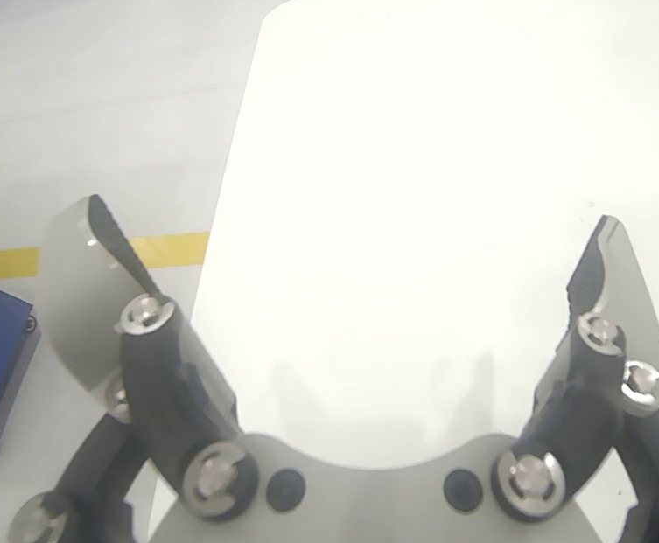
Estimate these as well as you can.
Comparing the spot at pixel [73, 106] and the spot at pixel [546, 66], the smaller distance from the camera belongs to the spot at pixel [546, 66].
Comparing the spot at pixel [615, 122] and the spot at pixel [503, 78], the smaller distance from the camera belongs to the spot at pixel [615, 122].
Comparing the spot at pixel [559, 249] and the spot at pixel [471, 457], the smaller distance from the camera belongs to the spot at pixel [471, 457].
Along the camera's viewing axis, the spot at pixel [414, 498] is 6.4 cm out.
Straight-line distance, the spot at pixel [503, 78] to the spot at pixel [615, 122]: 10.7 cm.
